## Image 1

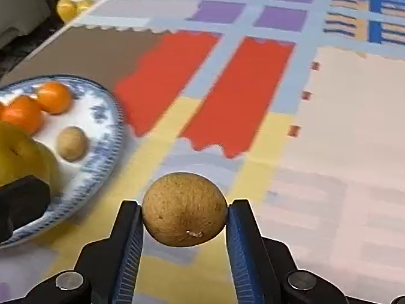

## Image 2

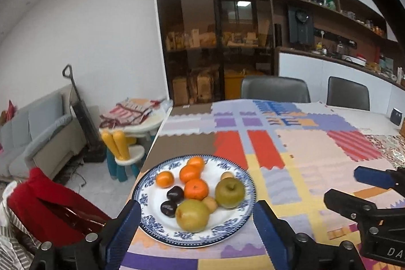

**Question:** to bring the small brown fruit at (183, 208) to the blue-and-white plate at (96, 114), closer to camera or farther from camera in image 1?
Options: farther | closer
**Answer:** farther

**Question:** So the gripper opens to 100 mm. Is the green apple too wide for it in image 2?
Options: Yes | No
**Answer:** No

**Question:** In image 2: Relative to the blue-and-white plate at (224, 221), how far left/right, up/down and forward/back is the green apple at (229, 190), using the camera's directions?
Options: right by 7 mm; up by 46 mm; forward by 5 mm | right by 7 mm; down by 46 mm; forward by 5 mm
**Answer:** right by 7 mm; up by 46 mm; forward by 5 mm

